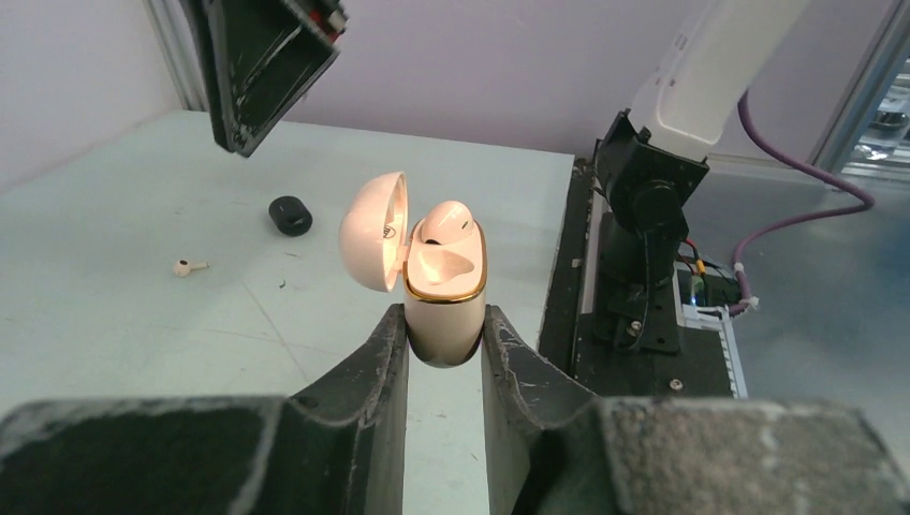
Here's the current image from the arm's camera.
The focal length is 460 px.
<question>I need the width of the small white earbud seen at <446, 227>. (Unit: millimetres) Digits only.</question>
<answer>14</answer>
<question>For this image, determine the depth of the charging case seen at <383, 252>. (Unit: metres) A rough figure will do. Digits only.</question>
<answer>0.11</answer>
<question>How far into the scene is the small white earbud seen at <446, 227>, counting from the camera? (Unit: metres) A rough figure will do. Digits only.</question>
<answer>0.13</answer>
